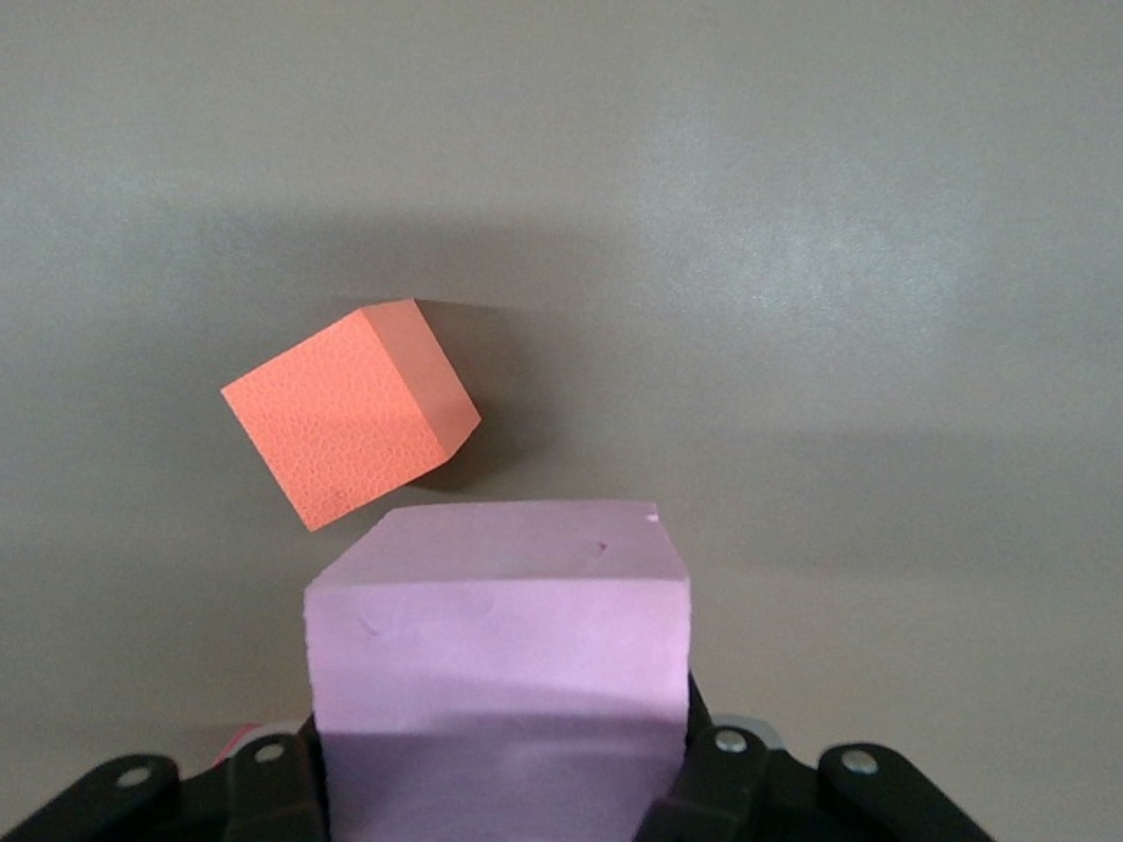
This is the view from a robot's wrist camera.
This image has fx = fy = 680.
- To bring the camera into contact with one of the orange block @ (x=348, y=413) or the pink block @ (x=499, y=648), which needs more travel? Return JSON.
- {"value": "the orange block"}
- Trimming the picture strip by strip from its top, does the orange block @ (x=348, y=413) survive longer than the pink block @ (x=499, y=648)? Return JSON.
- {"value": "no"}
